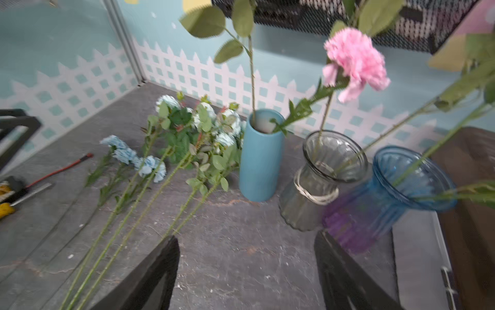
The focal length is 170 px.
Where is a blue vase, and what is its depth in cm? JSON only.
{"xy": [262, 145], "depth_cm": 31.4}
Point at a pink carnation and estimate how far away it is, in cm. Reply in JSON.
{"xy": [351, 52], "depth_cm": 16.2}
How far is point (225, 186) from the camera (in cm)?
43.3
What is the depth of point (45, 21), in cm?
50.3
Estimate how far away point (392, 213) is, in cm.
27.8
